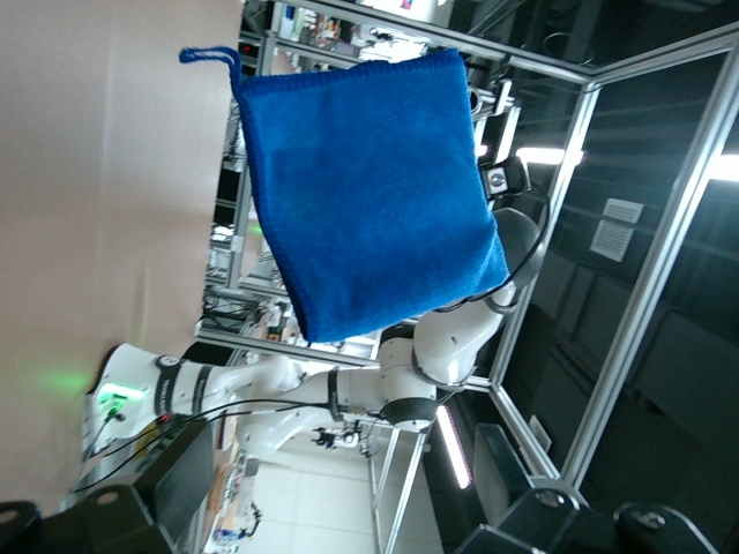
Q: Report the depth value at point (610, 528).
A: Its depth is about 10.1 cm.
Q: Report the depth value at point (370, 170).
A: Its depth is about 21.8 cm.
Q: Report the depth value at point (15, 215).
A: Its depth is about 56.9 cm.
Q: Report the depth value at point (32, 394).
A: Its depth is about 68.4 cm.
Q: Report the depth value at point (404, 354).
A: Its depth is about 89.1 cm.
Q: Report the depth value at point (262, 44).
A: Its depth is about 183.3 cm.
